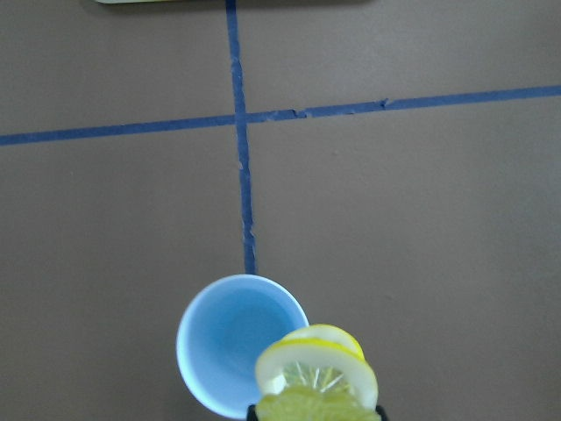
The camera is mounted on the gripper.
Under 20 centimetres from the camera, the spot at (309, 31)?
no

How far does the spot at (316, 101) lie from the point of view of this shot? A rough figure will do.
37 centimetres

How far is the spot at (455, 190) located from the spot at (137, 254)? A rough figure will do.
27 centimetres

